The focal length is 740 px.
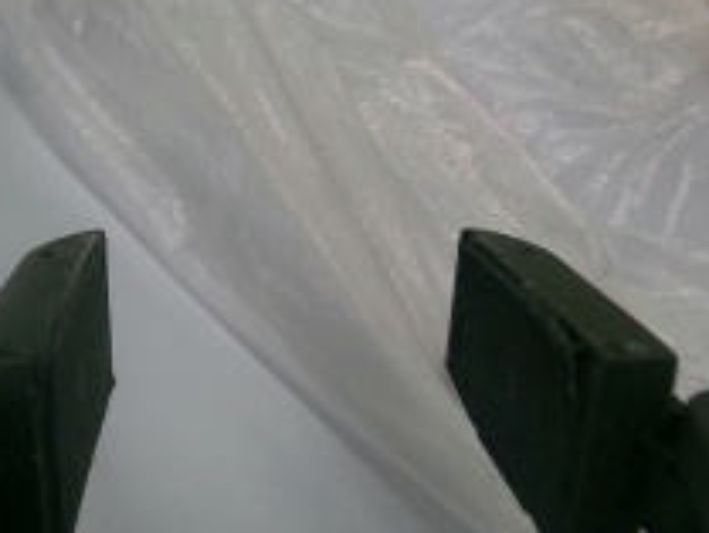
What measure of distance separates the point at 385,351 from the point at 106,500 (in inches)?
2.64

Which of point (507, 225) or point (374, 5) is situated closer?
point (507, 225)

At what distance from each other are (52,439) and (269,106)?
0.14m

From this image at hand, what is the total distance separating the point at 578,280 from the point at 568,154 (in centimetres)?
9.8

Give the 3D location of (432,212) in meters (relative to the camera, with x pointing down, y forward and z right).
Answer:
(-0.013, 0.177, 0.017)

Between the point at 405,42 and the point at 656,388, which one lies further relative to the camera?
the point at 405,42

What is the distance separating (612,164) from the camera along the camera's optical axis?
180 mm

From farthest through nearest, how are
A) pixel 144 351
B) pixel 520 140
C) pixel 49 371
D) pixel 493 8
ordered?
pixel 493 8, pixel 520 140, pixel 144 351, pixel 49 371

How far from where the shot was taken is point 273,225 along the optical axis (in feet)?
0.58

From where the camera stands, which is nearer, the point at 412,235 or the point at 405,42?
the point at 412,235

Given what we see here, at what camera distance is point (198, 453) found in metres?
0.15

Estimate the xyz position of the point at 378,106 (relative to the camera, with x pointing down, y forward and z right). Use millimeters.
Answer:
(-41, 192, 5)

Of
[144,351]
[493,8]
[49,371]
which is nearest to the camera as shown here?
[49,371]

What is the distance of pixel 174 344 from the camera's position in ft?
0.54

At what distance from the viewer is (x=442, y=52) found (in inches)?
7.89

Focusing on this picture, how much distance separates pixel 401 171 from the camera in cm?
18.2

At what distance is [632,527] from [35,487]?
61 millimetres

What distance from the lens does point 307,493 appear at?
0.488 feet

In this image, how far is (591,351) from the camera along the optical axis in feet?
0.25

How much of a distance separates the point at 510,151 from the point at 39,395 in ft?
0.46

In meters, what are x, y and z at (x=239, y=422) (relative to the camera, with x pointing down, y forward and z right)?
(0.033, 0.156, -0.025)

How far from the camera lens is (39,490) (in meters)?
0.07

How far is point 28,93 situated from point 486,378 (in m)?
0.17
